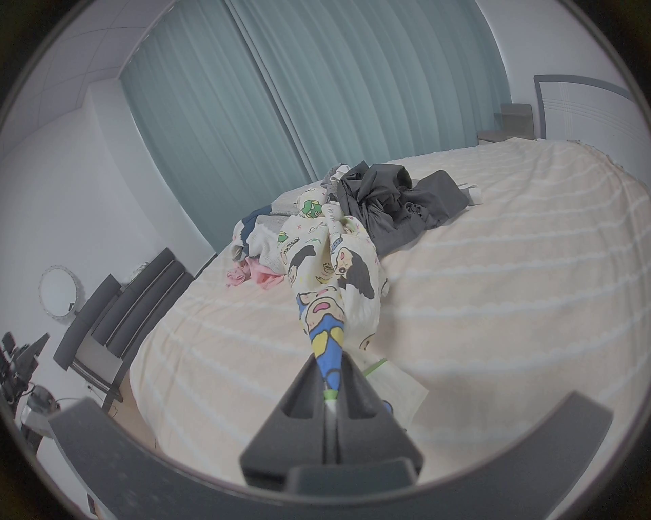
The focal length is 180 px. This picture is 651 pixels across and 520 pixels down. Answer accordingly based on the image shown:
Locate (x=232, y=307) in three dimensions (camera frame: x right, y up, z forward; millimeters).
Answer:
(-230, -118, 398)

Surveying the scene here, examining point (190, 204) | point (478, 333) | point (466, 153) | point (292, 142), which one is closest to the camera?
point (478, 333)

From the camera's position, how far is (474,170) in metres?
0.48

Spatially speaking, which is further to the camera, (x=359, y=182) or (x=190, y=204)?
(x=190, y=204)

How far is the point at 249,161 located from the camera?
1.32 metres

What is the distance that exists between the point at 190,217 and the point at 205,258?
1.796 ft

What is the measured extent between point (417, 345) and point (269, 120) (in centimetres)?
155.1

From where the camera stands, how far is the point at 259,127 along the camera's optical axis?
1.12 m

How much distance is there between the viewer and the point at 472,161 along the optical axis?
1.816ft

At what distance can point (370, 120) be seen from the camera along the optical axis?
1001 mm

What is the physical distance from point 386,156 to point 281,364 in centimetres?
139.7

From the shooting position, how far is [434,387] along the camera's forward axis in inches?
5.74

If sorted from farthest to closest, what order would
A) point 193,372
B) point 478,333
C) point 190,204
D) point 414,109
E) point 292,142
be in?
1. point 190,204
2. point 292,142
3. point 414,109
4. point 193,372
5. point 478,333

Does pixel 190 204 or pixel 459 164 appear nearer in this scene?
pixel 459 164

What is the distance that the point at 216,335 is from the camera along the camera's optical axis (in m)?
0.34

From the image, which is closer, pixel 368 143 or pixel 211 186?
pixel 368 143

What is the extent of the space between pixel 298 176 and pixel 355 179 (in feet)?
3.61

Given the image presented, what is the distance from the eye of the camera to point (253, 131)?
1.14m

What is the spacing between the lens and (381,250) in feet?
1.09

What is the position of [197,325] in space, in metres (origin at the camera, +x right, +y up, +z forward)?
(-0.350, -0.179, 0.400)

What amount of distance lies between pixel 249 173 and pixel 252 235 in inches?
51.60

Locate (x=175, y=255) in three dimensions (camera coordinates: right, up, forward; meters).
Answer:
(-1.672, 0.055, 1.590)

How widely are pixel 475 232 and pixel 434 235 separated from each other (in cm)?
8.8
